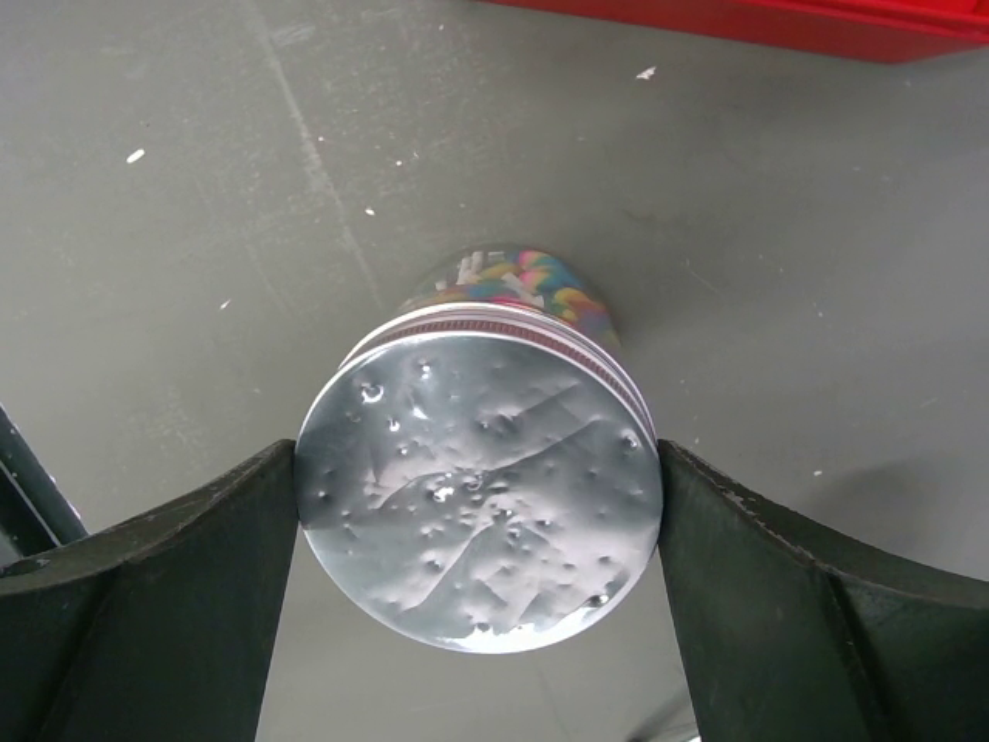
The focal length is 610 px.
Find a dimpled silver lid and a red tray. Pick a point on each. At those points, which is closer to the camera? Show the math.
Dimpled silver lid: pixel (479, 487), depth ≈ 12.8 cm
Red tray: pixel (859, 30), depth ≈ 15.6 cm
Compare the depths: 12.8 < 15.6
Answer: dimpled silver lid
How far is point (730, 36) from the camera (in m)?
0.191
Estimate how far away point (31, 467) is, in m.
0.285
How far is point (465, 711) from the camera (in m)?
0.311
